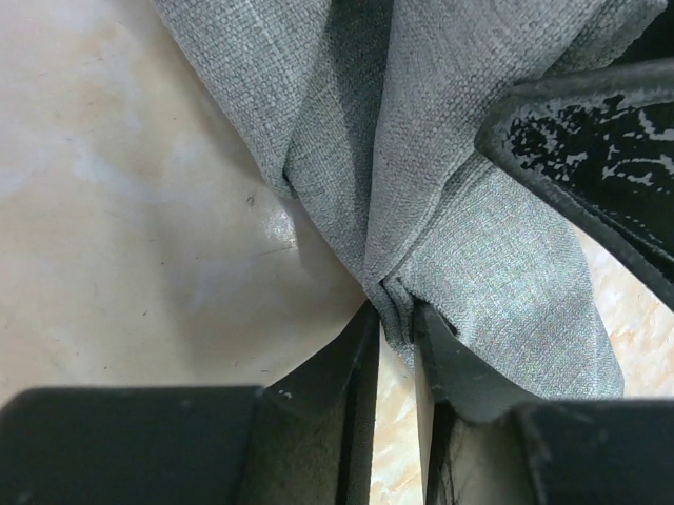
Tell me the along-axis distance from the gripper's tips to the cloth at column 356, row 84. 2.8 cm in the pointing direction.
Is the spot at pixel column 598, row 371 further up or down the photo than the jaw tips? In the photo, the spot at pixel column 598, row 371 appears further down.
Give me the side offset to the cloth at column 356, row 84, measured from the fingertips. Around 1.0 cm to the left.
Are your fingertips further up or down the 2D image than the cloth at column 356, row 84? In the 2D image, the fingertips appear further down.
